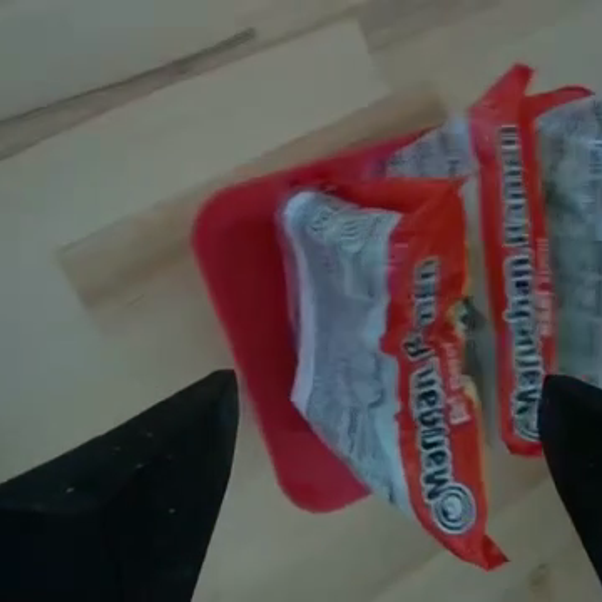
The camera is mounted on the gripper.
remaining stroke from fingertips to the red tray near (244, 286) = 13.3 centimeters
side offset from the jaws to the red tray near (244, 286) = 5.5 centimeters to the left
